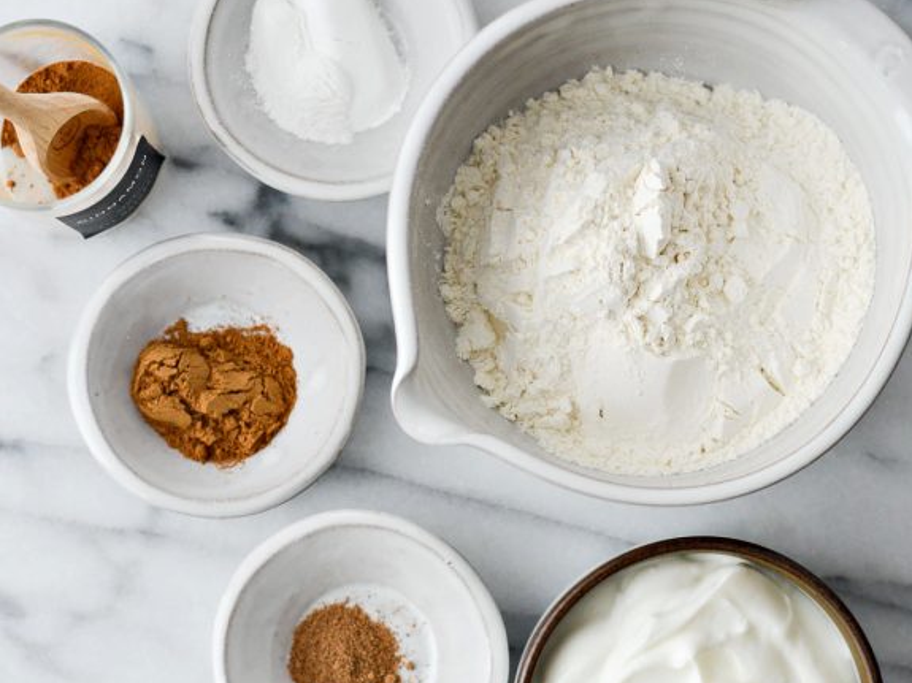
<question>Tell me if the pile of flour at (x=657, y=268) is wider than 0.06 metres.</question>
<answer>Yes</answer>
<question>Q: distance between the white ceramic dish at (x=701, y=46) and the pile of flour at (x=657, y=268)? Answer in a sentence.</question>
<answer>The pile of flour at (x=657, y=268) lies at a distance from the white ceramic dish at (x=701, y=46) of about 0.075 metres.</answer>
